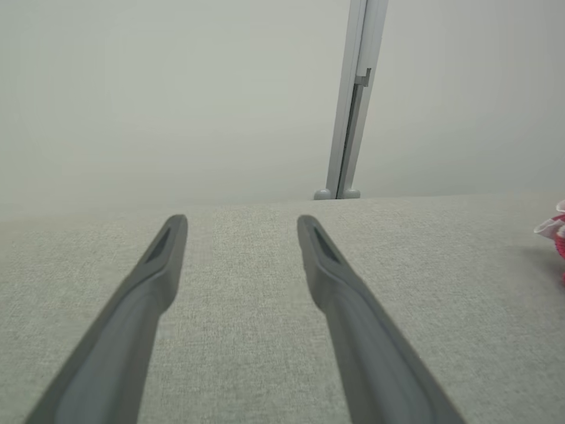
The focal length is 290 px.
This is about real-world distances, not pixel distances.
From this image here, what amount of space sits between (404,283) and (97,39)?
2.032ft

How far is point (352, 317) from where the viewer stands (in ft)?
0.243

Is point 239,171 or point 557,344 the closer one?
point 557,344

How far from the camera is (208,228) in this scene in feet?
1.056

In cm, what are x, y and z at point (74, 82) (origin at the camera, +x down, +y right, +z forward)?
(-25.3, -40.4, 50.9)

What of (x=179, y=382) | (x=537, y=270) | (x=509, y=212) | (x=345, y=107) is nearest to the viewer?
(x=179, y=382)

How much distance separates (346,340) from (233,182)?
62.5 cm

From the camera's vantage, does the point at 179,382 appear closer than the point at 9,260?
Yes

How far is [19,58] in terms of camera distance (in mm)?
469

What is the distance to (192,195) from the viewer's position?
675mm

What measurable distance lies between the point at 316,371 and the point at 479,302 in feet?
0.472

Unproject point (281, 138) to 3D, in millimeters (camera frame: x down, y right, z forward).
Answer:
(-162, -5, 637)

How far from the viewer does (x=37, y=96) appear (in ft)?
1.667

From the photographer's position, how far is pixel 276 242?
29.8 cm

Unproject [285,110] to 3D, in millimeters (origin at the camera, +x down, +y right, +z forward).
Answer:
(-213, 4, 608)

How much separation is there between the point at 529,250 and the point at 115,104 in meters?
0.673

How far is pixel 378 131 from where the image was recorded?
66.7 cm

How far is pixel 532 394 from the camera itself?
17.8 centimetres

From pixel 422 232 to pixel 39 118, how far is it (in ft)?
2.324

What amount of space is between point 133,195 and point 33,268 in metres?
0.427

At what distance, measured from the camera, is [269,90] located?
58.1 centimetres

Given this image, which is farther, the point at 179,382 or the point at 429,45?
the point at 429,45

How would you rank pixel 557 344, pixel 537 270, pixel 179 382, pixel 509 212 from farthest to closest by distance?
pixel 509 212 → pixel 537 270 → pixel 557 344 → pixel 179 382
